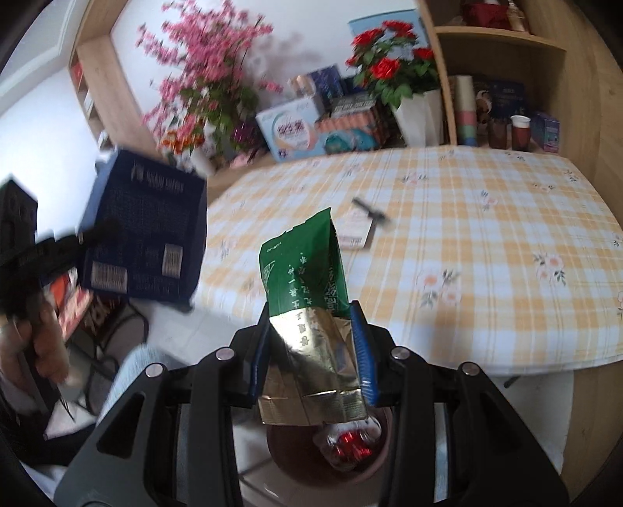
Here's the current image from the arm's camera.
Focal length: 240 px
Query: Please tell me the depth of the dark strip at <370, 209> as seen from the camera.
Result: 43.5 centimetres.
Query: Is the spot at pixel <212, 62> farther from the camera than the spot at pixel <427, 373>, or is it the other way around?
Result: The spot at pixel <212, 62>.
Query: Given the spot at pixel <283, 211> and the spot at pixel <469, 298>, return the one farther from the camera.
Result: The spot at pixel <283, 211>.
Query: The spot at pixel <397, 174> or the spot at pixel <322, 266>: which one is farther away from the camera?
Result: The spot at pixel <397, 174>.
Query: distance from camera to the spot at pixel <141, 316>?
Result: 125.4 centimetres.
